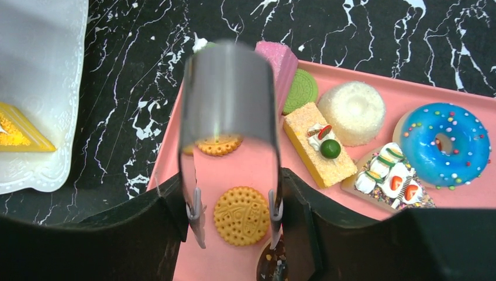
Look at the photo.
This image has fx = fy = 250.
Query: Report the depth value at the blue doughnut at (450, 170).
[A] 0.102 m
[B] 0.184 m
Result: B
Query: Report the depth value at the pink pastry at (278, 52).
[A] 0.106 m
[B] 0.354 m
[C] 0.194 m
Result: C
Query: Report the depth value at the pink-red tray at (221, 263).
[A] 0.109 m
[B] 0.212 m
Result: B
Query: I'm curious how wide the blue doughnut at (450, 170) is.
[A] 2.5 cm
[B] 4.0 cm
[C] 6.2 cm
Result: C
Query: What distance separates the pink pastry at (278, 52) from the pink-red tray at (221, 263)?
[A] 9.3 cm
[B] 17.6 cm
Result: B
